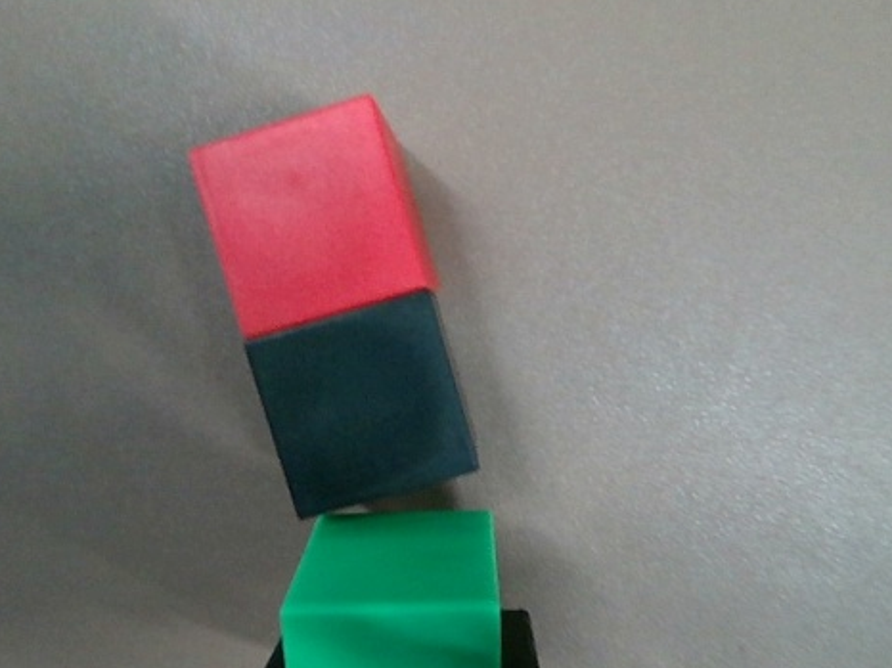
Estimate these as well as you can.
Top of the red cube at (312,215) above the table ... 1.3 inches
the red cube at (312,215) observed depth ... 5.3 inches
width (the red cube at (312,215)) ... 1.4 inches
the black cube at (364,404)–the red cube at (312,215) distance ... 1.4 inches
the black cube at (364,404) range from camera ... 5.4 inches
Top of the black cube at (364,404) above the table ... 1.3 inches
